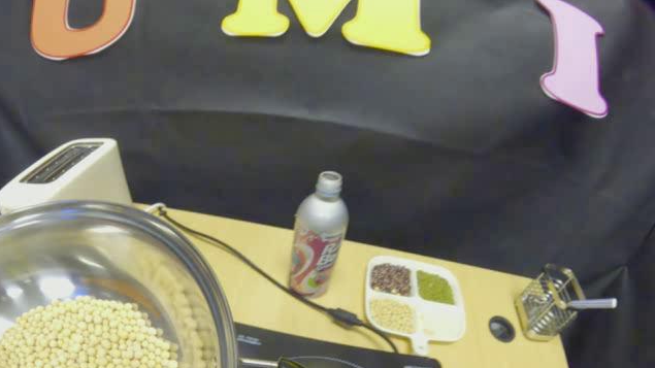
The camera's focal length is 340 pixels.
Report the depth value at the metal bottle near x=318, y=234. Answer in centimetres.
Roughly 38.4 centimetres

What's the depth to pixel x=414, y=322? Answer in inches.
Roughly 16.0 inches

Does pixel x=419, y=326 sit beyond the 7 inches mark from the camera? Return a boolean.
True

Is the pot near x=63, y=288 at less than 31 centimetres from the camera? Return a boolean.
True

